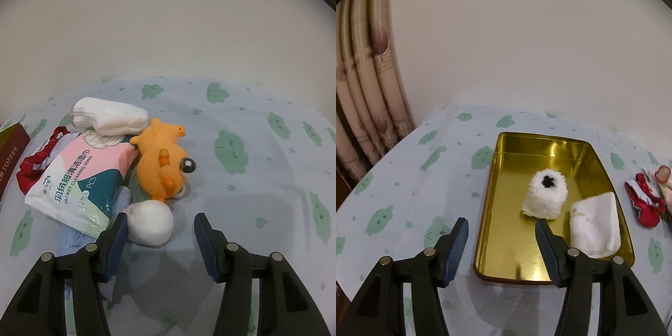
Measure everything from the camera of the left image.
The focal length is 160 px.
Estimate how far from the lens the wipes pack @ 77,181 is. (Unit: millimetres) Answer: around 109mm
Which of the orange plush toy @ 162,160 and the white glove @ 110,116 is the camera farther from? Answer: the white glove
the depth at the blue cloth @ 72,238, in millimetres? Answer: around 96mm
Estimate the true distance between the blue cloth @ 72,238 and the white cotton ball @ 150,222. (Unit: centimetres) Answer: around 6.3cm
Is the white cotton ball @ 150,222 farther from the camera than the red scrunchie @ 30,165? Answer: no
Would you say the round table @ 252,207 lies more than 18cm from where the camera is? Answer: no
